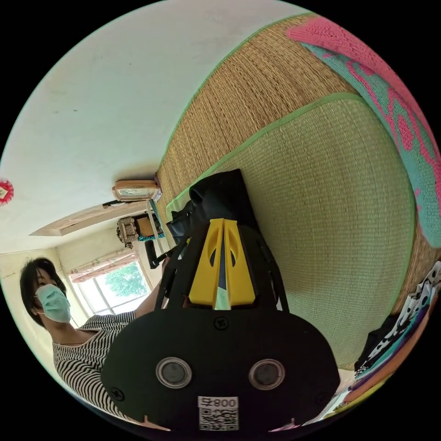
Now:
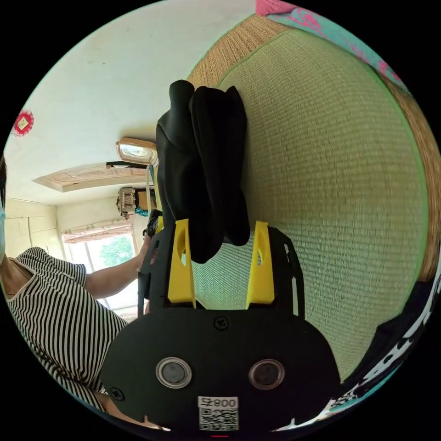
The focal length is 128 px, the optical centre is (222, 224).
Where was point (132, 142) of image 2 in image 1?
[130, 185]
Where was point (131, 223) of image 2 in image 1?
[136, 250]
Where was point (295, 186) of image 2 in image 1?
[330, 272]
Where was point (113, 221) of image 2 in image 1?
[117, 252]
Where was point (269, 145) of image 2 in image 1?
[315, 243]
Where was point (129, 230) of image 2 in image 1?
[135, 258]
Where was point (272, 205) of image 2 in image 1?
[313, 279]
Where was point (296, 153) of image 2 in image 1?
[334, 254]
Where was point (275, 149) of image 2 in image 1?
[319, 247]
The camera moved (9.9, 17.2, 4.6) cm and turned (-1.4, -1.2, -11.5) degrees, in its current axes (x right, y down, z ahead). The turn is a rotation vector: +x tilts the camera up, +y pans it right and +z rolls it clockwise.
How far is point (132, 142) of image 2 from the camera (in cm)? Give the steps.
Same point in image 1: (130, 185)
Lens distortion: too large to triangulate
Depth ~ 67.4 cm
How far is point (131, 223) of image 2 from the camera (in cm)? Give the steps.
Same point in image 1: (136, 250)
Lens distortion: too large to triangulate
Depth ~ 270.2 cm
